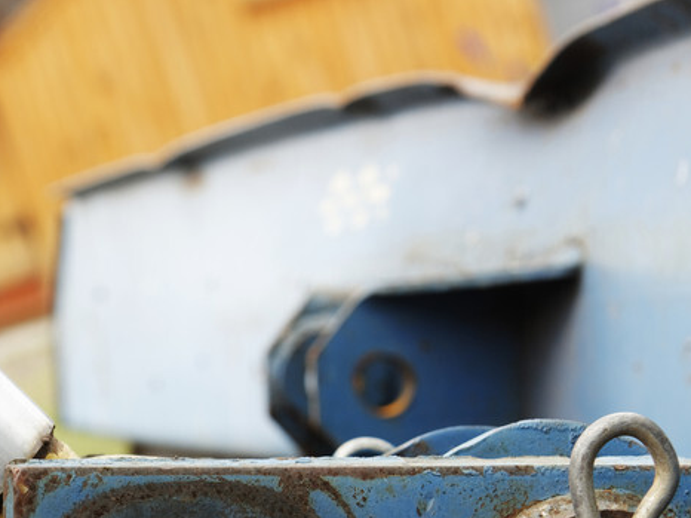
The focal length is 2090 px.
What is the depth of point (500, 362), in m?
1.07
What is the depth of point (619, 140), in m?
0.95
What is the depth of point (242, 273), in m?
1.37
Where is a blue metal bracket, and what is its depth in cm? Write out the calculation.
Pixel: (418, 355)
Opposite edges: (270, 401), (570, 303)
Apparent span = √((570 - 270)² + (401 - 303)²) = 316 px
Actual span ≈ 16.0 cm
Depth = focal length × actual span / apparent span = 2090 × 16.0 / 316 = 105.8 cm
